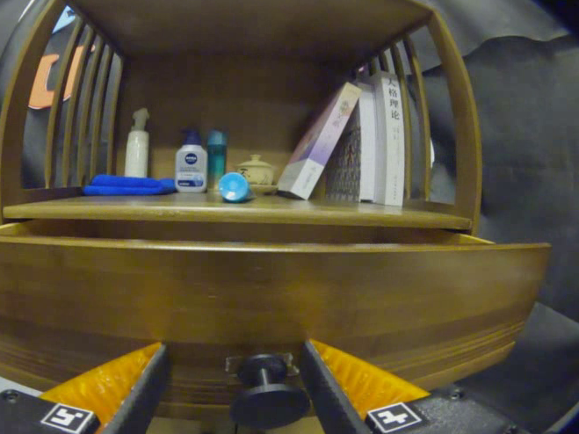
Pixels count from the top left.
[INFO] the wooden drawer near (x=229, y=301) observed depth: 13 cm
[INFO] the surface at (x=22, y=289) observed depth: 10 cm
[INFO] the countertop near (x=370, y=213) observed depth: 27 cm
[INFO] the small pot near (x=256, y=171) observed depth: 49 cm
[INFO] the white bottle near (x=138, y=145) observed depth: 47 cm
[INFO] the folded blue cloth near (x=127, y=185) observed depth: 39 cm
